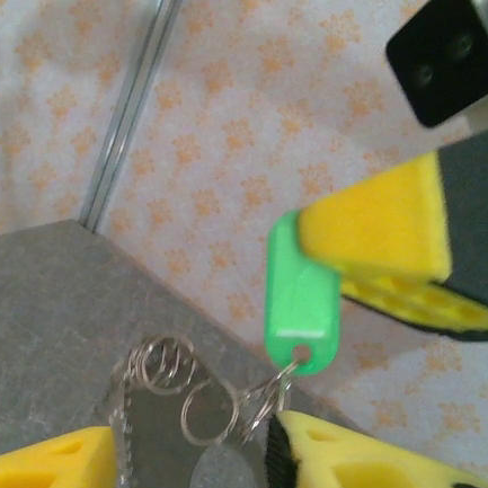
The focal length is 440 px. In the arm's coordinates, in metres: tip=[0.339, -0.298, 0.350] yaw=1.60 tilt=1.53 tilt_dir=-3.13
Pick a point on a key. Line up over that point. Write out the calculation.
Key: at (302, 282)
Spot straight below the gripper: below the picture
Offset right in the picture: about 0.025 m
Offset up in the picture: about 0.047 m
Picture right, in the arm's axes = (cos(yaw), sin(yaw)) = (cos(1.60), sin(1.60)) = (-0.029, 1.000)
Picture up, in the arm's axes = (-sin(yaw), cos(yaw)) = (-1.000, -0.029)
Move = offset right * picture right + offset up * picture up = 0.025 * (-0.029, 1.000) + 0.047 * (-1.000, -0.029) = (-0.048, 0.024) m
Target = tip + move = (0.339, -0.298) + (-0.048, 0.024) = (0.291, -0.274) m
Length of the move = sqrt((-0.048)^2 + 0.024^2) = 0.054 m
Already lined up (within 0.02 m)? 0.054 >= 0.02, so no
